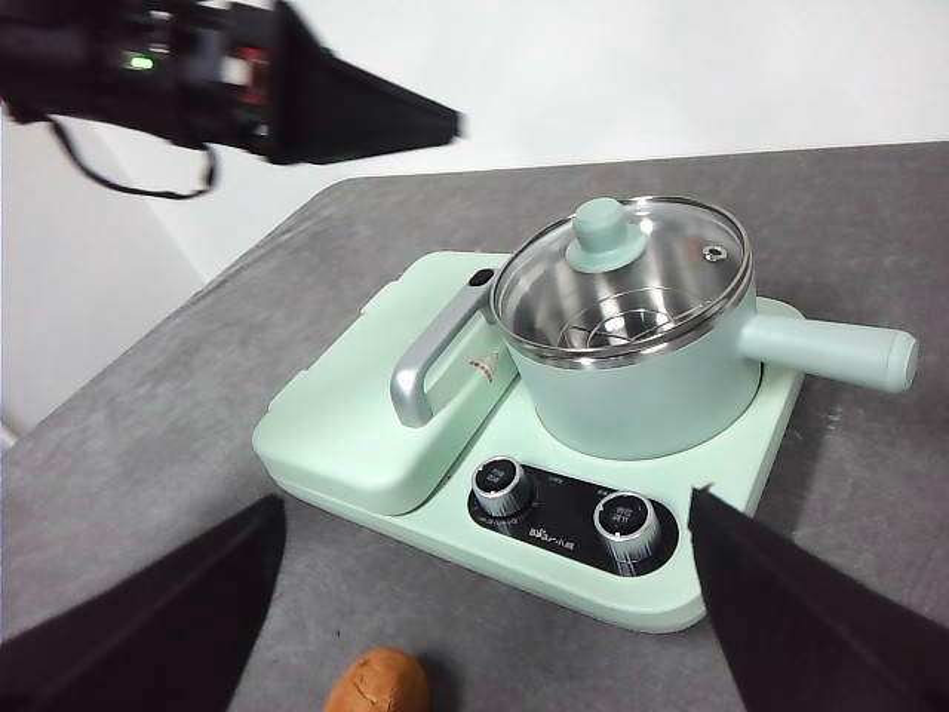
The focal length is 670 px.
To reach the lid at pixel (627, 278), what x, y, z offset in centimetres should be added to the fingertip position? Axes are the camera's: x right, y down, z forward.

8.1, -7.4, 26.6

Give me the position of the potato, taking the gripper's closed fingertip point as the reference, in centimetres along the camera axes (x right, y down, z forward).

-5.5, 15.0, 24.4

